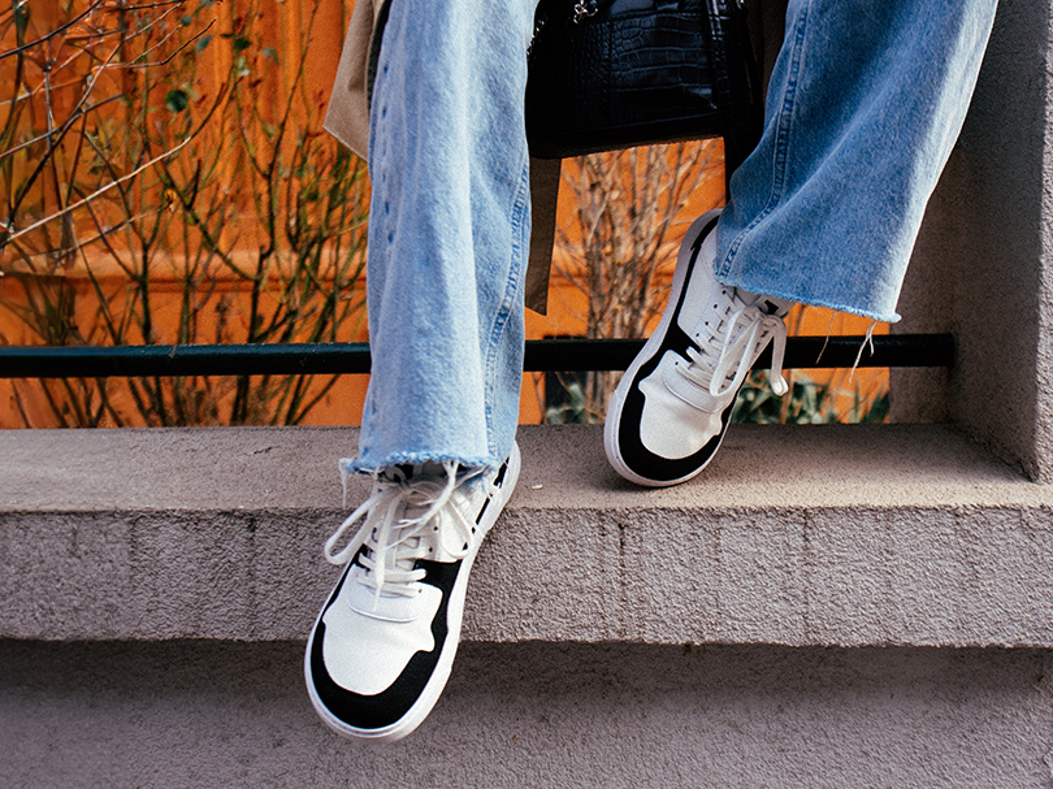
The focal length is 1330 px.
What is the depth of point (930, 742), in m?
1.077
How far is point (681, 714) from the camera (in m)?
1.088
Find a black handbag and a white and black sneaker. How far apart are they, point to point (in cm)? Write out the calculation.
Black handbag: at (638, 48), depth ≈ 105.0 cm
White and black sneaker: at (399, 595), depth ≈ 94.3 cm
Offset in the image plane ≈ 45.4 cm
Depth offset = 105.0 - 94.3 = 10.7 cm
Distance = √(offset in the image plane² + depth offset²) = √(45.4² + 10.7²) = 46.6 cm
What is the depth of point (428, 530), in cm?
95.5
